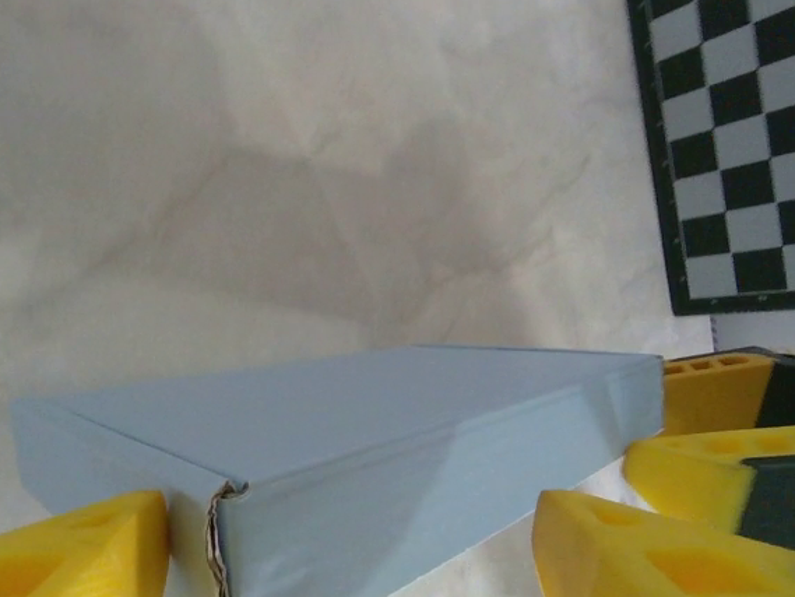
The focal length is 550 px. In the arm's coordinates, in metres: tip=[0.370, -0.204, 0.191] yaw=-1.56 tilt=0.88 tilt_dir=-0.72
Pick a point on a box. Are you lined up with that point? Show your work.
Box: at (372, 425)
Spot straight below the gripper: (325, 514)
Error right in the image ≈ 0.023 m
Error up in the image ≈ 0.015 m
Image right, in the arm's axes = (cos(yaw), sin(yaw)) = (cos(-1.56), sin(-1.56)) = (0.011, -1.000)
Image up, in the arm's axes = (-sin(yaw), cos(yaw)) = (1.000, 0.011)
Move = error right × image right + error up × image up = 0.023 × (0.011, -1.000) + 0.015 × (1.000, 0.011) = (0.015, -0.023) m
New position = tip + move = (0.370, -0.204) + (0.015, -0.023) = (0.385, -0.227) m
Distance to move = √(0.015² + (-0.023)²) = 0.027 m
Lined up (within 0.02 m)? 0.027 ≥ 0.02, so no
